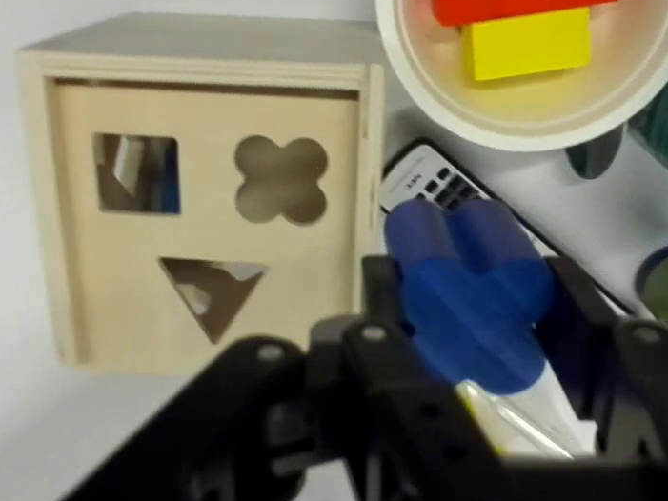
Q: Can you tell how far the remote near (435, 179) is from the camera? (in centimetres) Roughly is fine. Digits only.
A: 40
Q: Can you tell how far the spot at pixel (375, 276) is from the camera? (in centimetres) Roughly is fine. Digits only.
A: 15
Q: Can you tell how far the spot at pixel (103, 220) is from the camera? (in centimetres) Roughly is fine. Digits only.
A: 30
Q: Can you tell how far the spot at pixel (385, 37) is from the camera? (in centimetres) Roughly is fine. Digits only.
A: 33
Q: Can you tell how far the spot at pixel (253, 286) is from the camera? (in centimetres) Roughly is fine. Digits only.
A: 31
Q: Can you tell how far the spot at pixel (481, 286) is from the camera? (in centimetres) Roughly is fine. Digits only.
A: 15
